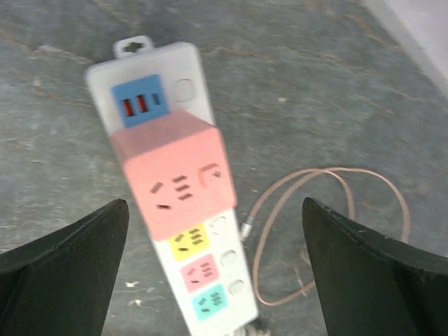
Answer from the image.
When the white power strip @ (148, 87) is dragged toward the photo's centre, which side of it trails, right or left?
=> left
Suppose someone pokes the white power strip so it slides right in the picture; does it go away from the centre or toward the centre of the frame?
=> toward the centre
